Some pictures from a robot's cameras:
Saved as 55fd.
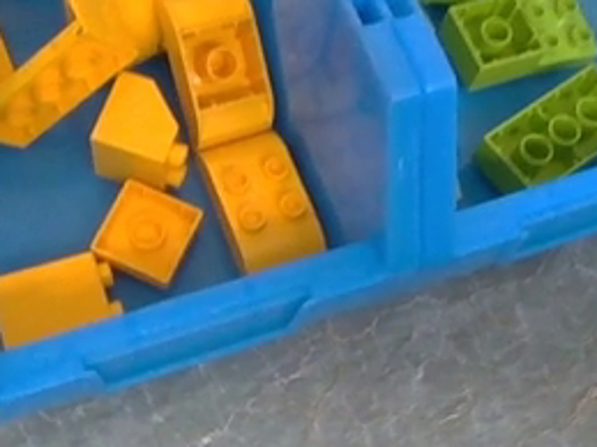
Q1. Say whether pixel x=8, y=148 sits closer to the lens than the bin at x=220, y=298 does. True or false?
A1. false

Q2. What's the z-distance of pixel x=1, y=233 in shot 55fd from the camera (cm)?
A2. 33.9cm

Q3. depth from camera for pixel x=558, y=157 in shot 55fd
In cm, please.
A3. 37.0cm

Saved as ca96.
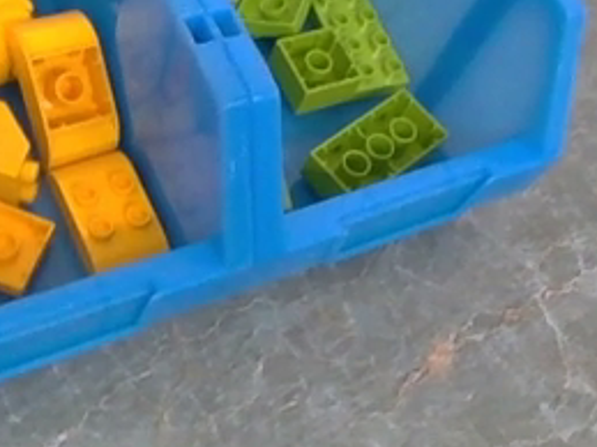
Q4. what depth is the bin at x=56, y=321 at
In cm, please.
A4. 30.5cm

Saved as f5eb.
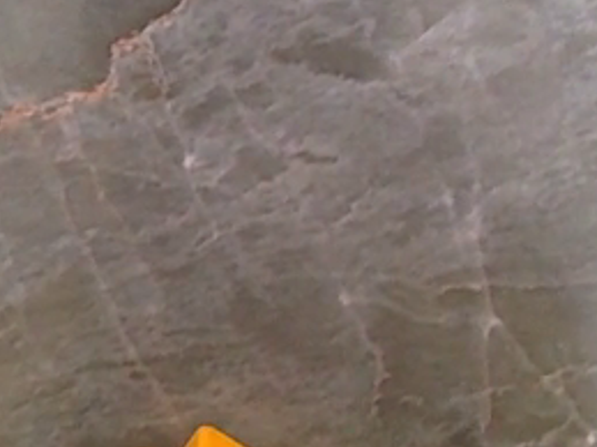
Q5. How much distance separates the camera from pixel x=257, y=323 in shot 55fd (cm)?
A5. 30.3cm

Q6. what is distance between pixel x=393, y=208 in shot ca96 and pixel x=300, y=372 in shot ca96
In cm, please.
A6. 7.9cm

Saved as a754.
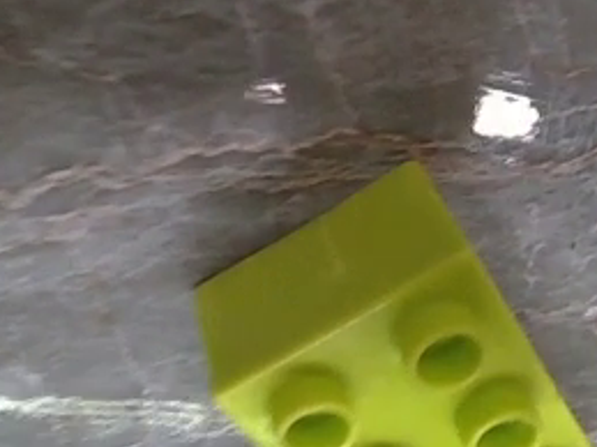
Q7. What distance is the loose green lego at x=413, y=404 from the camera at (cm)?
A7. 10.3cm

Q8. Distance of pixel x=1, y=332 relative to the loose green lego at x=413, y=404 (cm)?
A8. 5.0cm

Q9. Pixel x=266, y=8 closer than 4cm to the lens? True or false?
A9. false

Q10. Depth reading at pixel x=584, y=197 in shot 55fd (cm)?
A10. 32.3cm

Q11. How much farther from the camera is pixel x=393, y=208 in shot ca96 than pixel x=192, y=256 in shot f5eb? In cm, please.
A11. 27.8cm

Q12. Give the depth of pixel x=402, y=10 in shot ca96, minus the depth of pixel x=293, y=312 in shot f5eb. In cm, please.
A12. 35.8cm

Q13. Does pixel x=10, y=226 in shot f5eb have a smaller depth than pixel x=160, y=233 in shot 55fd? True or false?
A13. true

